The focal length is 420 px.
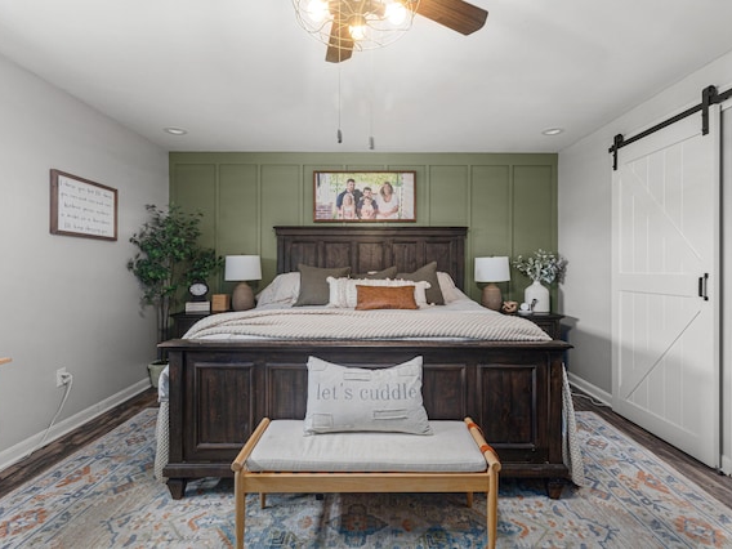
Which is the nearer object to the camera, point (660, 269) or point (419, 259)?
point (660, 269)

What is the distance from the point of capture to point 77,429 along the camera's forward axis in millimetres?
3156

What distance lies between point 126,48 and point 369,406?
246 cm

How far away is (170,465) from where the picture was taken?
218 centimetres

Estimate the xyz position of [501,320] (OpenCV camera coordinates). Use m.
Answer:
(0.82, 0.27, 2.50)

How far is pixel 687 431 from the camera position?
267 centimetres

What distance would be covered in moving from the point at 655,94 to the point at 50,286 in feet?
14.8

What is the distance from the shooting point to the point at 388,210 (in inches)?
182

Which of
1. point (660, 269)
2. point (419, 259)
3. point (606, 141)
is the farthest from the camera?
point (419, 259)

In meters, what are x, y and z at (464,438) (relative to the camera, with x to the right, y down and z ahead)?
(0.45, 0.74, 1.89)

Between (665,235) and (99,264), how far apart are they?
4351mm

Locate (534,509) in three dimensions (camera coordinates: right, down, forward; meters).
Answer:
(0.83, 1.16, 2.05)

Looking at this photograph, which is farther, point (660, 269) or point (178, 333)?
point (178, 333)

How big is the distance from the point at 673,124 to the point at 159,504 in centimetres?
388

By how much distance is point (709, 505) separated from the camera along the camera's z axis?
2.07m

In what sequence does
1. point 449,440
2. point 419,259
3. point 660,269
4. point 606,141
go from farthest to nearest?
point 419,259 → point 606,141 → point 660,269 → point 449,440

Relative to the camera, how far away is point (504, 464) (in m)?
2.16

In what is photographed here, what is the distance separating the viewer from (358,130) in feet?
12.9

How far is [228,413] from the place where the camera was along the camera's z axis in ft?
7.33

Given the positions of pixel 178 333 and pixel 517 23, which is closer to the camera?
pixel 517 23

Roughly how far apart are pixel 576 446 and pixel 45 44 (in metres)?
3.71

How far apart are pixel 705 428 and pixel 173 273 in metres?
4.74

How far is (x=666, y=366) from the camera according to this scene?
290cm
